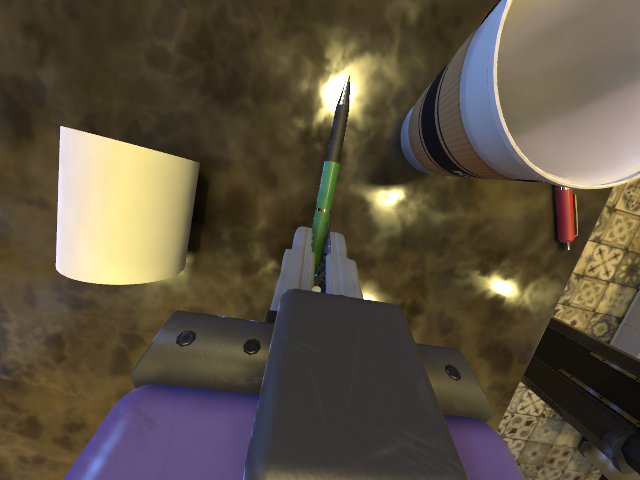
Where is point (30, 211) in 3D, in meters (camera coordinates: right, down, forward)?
(-0.231, -0.023, 0.180)

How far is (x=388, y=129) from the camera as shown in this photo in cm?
18.3

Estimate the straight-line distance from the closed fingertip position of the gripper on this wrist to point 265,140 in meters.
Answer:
0.096

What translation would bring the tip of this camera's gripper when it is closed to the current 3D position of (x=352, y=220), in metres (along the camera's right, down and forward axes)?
(0.030, -0.022, 0.038)

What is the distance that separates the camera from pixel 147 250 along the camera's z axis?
136mm

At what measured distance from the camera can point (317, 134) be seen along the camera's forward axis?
180 mm

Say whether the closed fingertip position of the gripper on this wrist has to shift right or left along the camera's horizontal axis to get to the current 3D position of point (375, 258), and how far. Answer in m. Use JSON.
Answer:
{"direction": "right", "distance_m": 0.052}

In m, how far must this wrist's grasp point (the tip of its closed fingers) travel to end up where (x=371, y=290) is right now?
0.084

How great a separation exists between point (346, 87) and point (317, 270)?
11.7 cm

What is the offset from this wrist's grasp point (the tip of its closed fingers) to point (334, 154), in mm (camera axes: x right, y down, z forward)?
(11, -58, -17)

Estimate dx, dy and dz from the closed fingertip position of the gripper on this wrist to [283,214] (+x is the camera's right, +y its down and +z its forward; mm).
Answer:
(-29, -26, 33)

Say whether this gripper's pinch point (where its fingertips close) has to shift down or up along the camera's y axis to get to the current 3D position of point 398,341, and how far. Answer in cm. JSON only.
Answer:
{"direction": "down", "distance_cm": 1.7}

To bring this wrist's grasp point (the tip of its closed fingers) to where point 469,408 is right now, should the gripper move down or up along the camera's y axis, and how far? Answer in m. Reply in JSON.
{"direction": "down", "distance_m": 0.041}

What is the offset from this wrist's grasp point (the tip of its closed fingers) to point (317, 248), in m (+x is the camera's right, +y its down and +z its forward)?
(0.000, 0.001, -0.005)

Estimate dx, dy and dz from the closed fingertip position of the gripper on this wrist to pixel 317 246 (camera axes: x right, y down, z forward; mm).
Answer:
(0, 0, -6)

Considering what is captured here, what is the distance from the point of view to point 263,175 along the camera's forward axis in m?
0.184

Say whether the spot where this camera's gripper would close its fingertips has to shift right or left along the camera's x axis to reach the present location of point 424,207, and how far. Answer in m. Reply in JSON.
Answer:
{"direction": "right", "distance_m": 0.093}

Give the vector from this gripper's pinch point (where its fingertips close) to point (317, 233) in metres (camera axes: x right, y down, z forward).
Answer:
(0.000, -0.009, -0.007)
